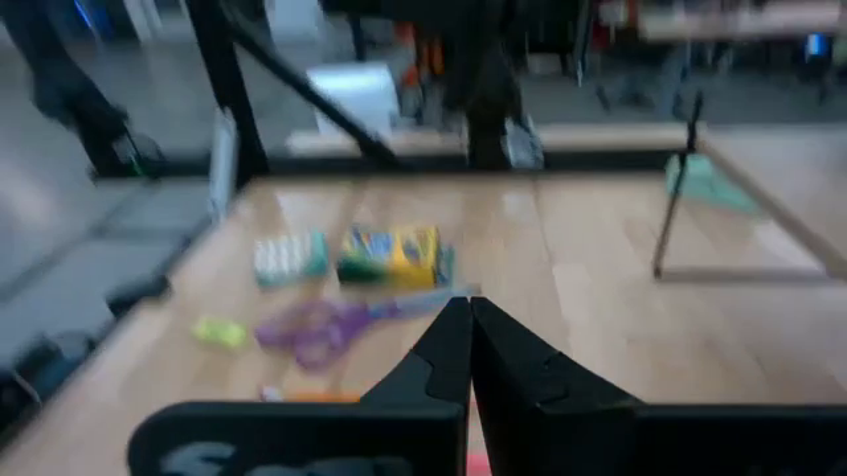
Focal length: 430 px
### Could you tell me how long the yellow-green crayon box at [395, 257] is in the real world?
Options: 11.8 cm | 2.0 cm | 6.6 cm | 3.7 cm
11.8 cm

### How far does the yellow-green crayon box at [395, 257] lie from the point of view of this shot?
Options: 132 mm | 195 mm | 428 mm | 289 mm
428 mm

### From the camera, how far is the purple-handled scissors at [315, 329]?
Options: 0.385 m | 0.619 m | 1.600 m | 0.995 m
0.385 m

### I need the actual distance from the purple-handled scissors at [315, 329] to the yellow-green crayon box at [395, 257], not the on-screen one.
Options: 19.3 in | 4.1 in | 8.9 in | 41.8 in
4.1 in

